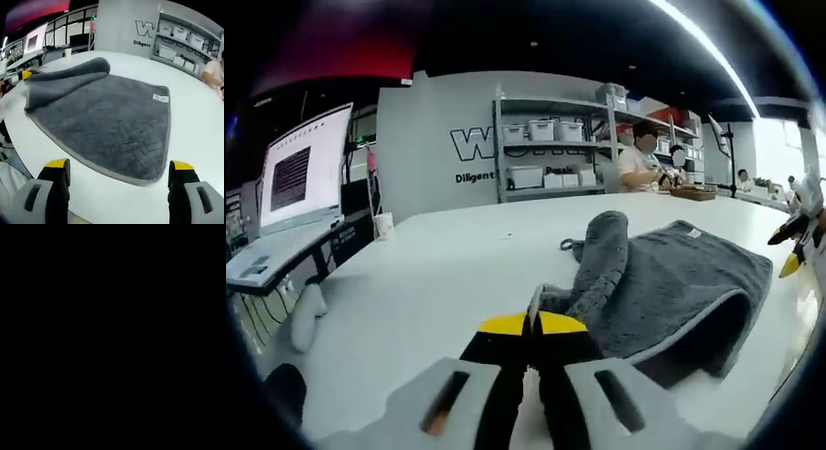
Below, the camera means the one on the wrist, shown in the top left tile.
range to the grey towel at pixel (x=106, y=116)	22 cm
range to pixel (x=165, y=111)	24 cm
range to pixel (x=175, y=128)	21 cm
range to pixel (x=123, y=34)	227 cm
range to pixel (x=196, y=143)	18 cm
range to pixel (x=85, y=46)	251 cm
